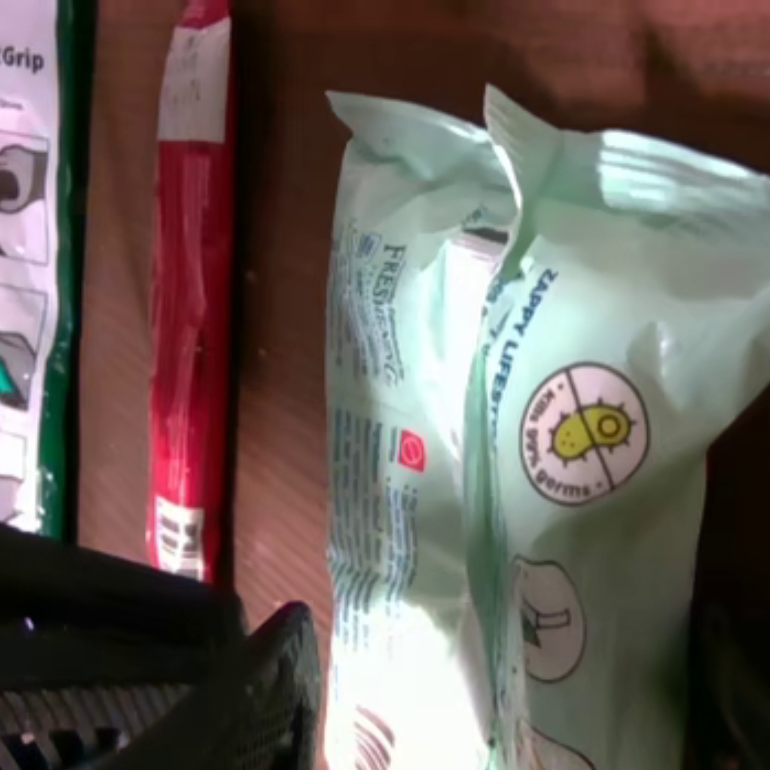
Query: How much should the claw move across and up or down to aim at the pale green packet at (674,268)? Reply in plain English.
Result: 20 mm to the right and 52 mm up in the gripper's frame.
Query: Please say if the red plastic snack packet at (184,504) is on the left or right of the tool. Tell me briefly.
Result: The red plastic snack packet at (184,504)? left.
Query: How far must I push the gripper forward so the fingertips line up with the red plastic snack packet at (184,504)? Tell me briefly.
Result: About 70 mm, forward only.
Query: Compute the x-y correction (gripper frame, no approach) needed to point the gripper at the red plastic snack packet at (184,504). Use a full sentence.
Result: It's 71 mm to the left and 22 mm down in the gripper's frame.
